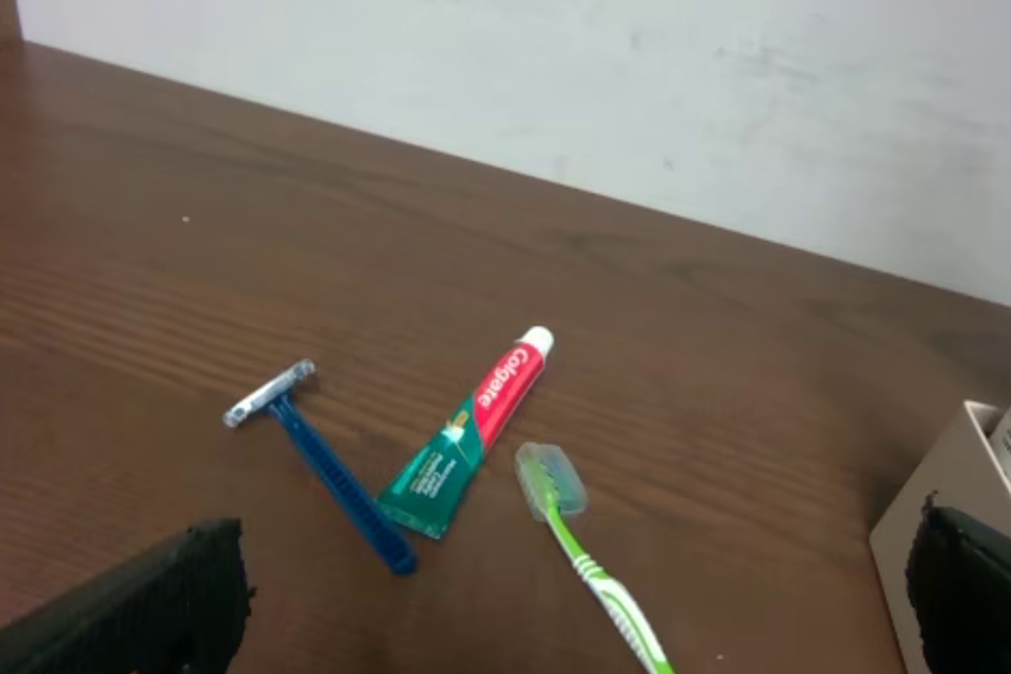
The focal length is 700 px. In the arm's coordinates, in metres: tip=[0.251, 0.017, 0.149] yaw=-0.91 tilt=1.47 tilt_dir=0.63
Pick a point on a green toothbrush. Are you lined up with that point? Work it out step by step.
Green toothbrush: pixel (548, 475)
Spot straight below the gripper: below the picture
Offset right in the picture ≈ 0.032 m
Offset up in the picture ≈ 0.164 m
Picture right, in the arm's axes = (cos(yaw), sin(yaw)) = (cos(-0.91), sin(-0.91)) = (0.614, -0.790)
Picture up, in the arm's axes = (-sin(yaw), cos(yaw)) = (0.790, 0.614)
Move = offset right × picture right + offset up × picture up = 0.032 × (0.614, -0.790) + 0.164 × (0.790, 0.614) = (0.149, 0.075) m
Goal = tip + move = (0.251, 0.017) + (0.149, 0.075) = (0.400, 0.092) m
Length of the move = √(0.149² + 0.075²) = 0.167 m
Lined up (within 0.02 m)? 0.167 ≥ 0.02, so no
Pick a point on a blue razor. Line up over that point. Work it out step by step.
Blue razor: pixel (271, 398)
Spot straight below the gripper: below the picture
Offset right in the picture ≈ -0.098 m
Offset up in the picture ≈ 0.184 m
Picture right, in the arm's axes = (cos(yaw), sin(yaw)) = (cos(-0.91), sin(-0.91)) = (0.614, -0.790)
Picture up, in the arm's axes = (-sin(yaw), cos(yaw)) = (0.790, 0.614)
Move = offset right × picture right + offset up × picture up = -0.098 × (0.614, -0.790) + 0.184 × (0.790, 0.614) = (0.085, 0.190) m
Goal = tip + move = (0.251, 0.017) + (0.085, 0.190) = (0.336, 0.207) m
Length of the move = √(0.085² + 0.190²) = 0.208 m
Lined up already (within 0.02 m)? 0.208 ≥ 0.02, so no
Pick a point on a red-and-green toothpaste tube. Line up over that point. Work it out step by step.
Red-and-green toothpaste tube: pixel (419, 501)
Spot straight below the gripper: below the picture
Offset right in the picture ≈ -0.021 m
Offset up in the picture ≈ 0.138 m
Picture right, in the arm's axes = (cos(yaw), sin(yaw)) = (cos(-0.91), sin(-0.91)) = (0.614, -0.790)
Picture up, in the arm's axes = (-sin(yaw), cos(yaw)) = (0.790, 0.614)
Move = offset right × picture right + offset up × picture up = -0.021 × (0.614, -0.790) + 0.138 × (0.790, 0.614) = (0.096, 0.101) m
Goal = tip + move = (0.251, 0.017) + (0.096, 0.101) = (0.347, 0.118) m
Length of the move = √(0.096² + 0.101²) = 0.139 m
Lined up already (within 0.02 m)? 0.139 ≥ 0.02, so no
